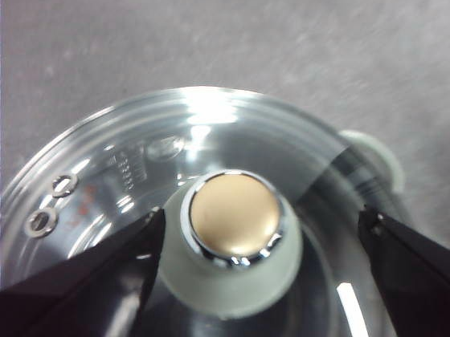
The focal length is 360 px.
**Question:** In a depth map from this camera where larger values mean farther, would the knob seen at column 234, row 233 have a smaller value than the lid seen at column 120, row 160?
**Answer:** yes

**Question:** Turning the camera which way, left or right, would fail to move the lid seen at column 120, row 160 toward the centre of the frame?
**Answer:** right

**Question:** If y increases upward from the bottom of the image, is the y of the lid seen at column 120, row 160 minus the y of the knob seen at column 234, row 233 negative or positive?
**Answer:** positive

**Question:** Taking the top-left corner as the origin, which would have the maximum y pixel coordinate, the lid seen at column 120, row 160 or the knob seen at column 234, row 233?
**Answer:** the knob

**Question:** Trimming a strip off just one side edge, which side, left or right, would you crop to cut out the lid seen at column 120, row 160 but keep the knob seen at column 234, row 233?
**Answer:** left

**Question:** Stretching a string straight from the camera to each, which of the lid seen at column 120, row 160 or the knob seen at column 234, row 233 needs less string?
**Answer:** the knob

